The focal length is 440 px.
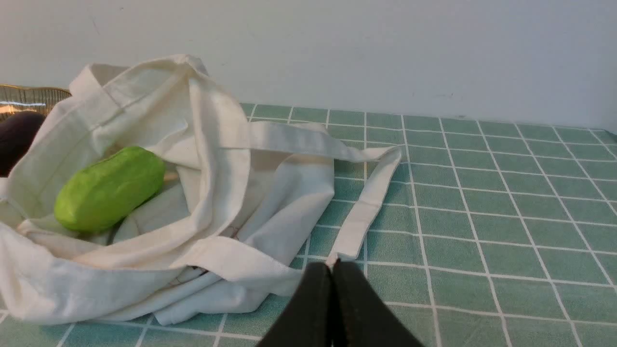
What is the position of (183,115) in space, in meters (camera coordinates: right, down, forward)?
(-0.106, -0.052, 0.369)

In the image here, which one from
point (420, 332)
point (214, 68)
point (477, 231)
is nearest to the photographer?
point (420, 332)

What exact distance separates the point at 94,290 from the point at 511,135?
1.620 ft

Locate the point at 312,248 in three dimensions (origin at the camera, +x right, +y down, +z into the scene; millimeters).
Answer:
(3, 59, 360)

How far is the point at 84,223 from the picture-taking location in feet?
1.04

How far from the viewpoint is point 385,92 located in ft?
1.85

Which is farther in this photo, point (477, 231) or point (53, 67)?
point (53, 67)

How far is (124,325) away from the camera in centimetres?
28.9

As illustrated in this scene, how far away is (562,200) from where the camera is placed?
446 mm

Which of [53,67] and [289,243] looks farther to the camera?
[53,67]

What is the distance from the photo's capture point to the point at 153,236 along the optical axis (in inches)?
11.85

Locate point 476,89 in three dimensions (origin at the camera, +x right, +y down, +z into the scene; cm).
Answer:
(21.3, -11.1, 55.4)

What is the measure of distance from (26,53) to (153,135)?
319 mm

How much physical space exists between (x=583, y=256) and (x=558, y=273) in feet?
0.13

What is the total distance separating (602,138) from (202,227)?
1.720ft

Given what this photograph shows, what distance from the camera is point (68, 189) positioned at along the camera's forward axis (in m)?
0.31

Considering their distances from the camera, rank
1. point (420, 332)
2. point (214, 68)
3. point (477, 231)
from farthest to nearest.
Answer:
point (214, 68) → point (477, 231) → point (420, 332)

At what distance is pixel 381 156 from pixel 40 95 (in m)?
0.38

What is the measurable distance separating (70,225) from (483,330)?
0.30m

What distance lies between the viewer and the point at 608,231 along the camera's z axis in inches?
16.19

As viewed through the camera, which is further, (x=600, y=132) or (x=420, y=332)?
(x=600, y=132)

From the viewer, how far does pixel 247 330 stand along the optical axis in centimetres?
29.3

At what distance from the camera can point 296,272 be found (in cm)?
26.7
